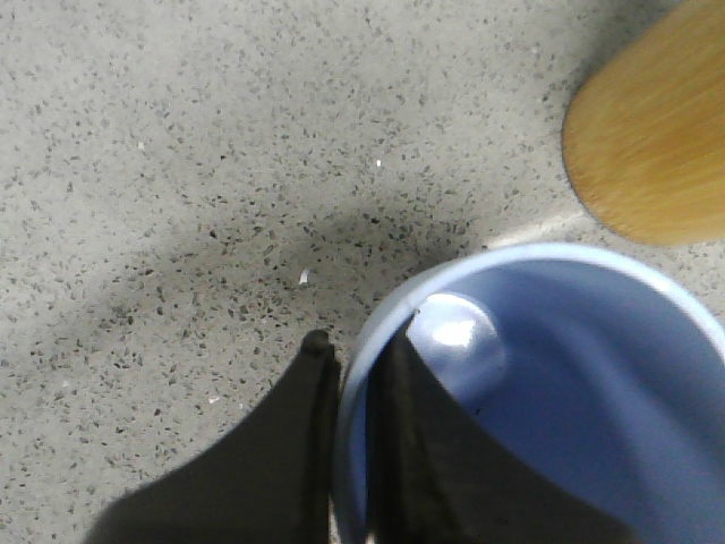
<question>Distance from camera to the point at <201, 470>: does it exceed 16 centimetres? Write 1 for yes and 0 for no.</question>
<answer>0</answer>
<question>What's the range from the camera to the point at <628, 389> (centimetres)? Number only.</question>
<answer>14</answer>
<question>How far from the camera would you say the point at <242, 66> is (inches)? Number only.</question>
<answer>9</answer>
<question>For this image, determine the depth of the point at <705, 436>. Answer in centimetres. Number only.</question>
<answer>12</answer>
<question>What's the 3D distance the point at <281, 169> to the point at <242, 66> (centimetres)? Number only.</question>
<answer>4</answer>
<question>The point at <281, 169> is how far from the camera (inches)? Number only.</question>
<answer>8</answer>
